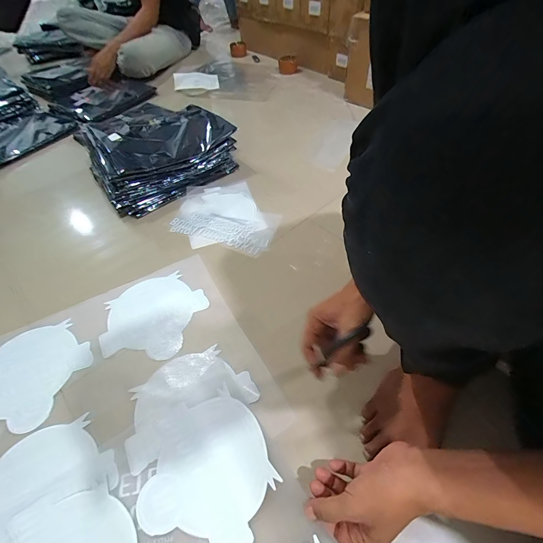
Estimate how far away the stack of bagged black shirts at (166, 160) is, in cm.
86.2
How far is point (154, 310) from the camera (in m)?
0.601
